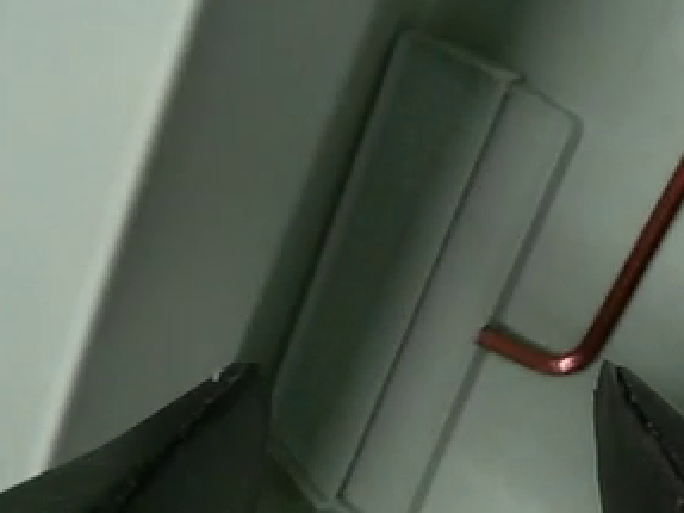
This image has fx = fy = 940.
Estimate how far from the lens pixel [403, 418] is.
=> 31.6 centimeters
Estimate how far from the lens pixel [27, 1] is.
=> 21.3 centimeters
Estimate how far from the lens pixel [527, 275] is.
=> 28.4 centimeters
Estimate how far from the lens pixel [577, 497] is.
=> 28.6 centimeters
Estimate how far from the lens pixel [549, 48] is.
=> 27.0 centimeters
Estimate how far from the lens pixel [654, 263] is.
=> 26.2 centimeters
